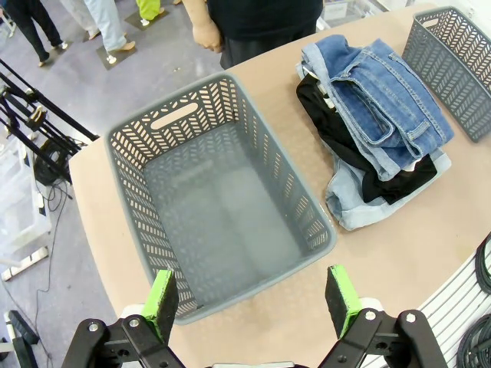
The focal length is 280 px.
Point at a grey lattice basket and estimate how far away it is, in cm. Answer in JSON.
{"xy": [222, 211], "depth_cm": 45.5}
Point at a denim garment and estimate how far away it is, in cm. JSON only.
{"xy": [396, 123], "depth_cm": 35.2}
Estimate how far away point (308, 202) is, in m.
0.341
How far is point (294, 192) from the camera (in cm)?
37.7
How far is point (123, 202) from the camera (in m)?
0.344
